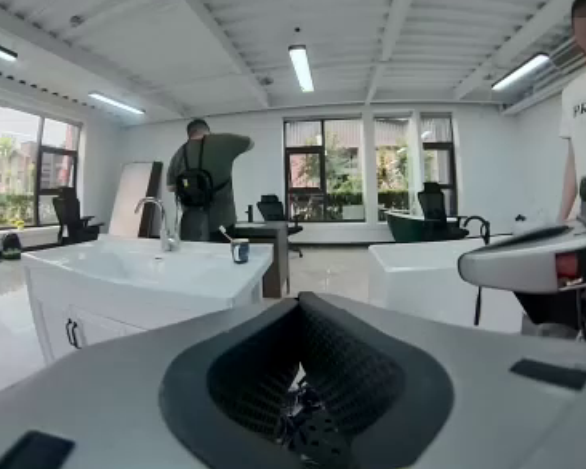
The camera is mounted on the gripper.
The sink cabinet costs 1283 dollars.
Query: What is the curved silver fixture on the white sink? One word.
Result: Faucet
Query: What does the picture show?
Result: A bright white room with a sink cabinet, office chairs and large windows, where a person wearing a dark backpack stands with their back to the camera, and a gripper fills the foreground.
Query: What's the camera's distance to the surface at (x=437, y=58), in meters? Answer in JSON.
Result: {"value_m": 2.43}
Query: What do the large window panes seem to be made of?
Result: Clear glass
Query: What distance separates the cup at (x=240, y=250) from the camera, in meters? Answer in JSON.
Result: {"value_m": 0.95}
Query: Compute the norm of the vector from the surface at (x=300, y=180) to the surface at (x=322, y=108). I need it in meters. Answer in JSON.
Result: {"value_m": 1.45}
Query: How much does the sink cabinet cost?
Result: The sink cabinet costs 1283 dollars.
Query: If I drew a straight line from the surface at (x=252, y=130) to the cup at (x=240, y=250), how long would it be, in meters? Answer in JSON.
Result: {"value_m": 3.95}
